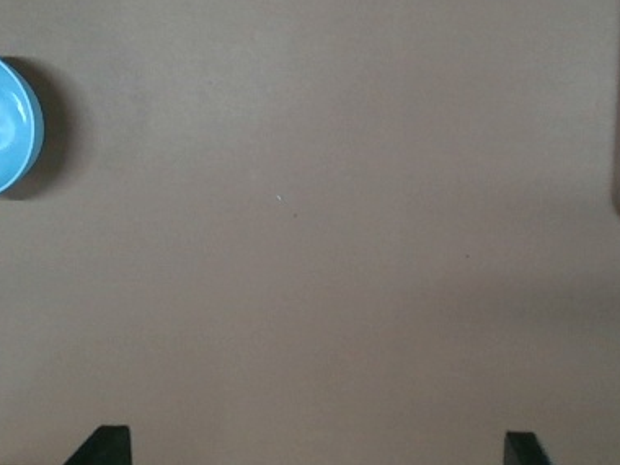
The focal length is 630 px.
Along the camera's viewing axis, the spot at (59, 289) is 646 millimeters out.
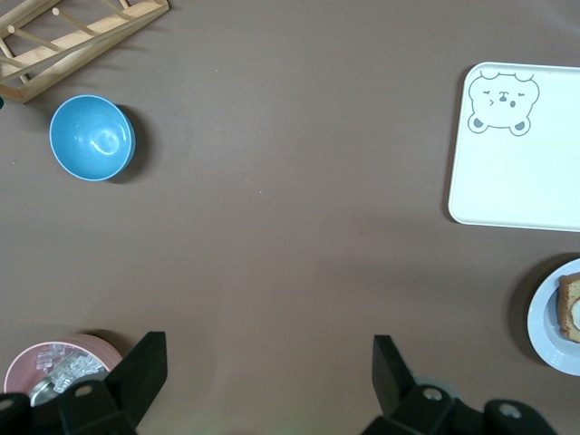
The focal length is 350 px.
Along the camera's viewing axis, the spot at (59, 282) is 651 millimeters out.
